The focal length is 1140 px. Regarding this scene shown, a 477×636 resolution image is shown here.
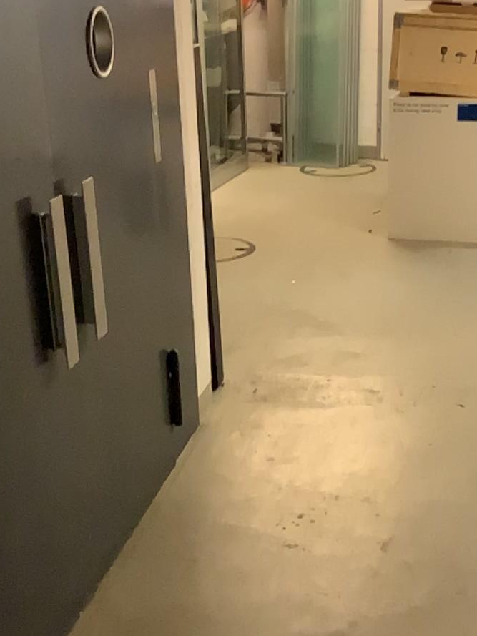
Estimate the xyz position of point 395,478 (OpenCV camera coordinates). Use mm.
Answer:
(561, 577, 4044)

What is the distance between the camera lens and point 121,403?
147 inches

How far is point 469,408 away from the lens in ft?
15.2

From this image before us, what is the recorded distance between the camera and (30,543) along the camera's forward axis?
117 inches

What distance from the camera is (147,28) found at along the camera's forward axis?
3.90 metres

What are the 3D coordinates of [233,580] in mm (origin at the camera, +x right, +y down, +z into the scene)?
(-15, 803, 3448)

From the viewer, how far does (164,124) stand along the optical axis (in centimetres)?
408

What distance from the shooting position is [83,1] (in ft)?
10.7

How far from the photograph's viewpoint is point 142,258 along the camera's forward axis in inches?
155

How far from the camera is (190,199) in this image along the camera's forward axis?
431 cm

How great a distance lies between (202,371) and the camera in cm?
447

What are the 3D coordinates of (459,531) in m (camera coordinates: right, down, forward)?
(0.72, 0.70, 3.65)
